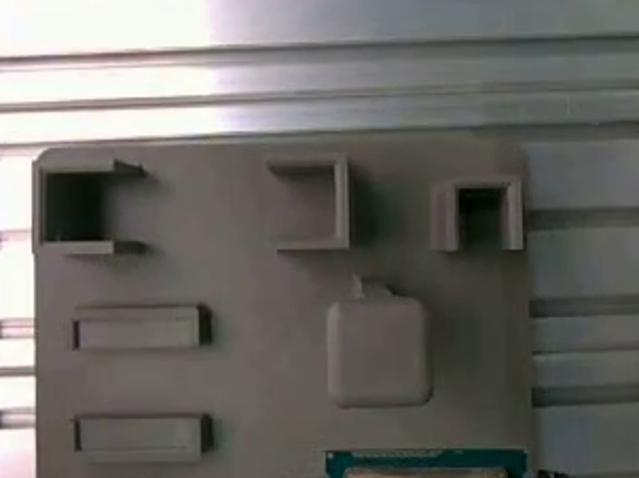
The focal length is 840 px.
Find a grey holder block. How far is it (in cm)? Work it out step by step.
Location: (475, 212)
Endpoints: (432, 213), (521, 213)
Apparent size = 521 - 432 = 89 px
Physical size ≈ 3.6 cm
Depth = focal length * physical size / apparent size = 840 * 3.6 / 89 = 34.0 cm
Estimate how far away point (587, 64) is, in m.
0.39
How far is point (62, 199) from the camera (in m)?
0.35
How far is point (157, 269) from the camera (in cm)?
37.0
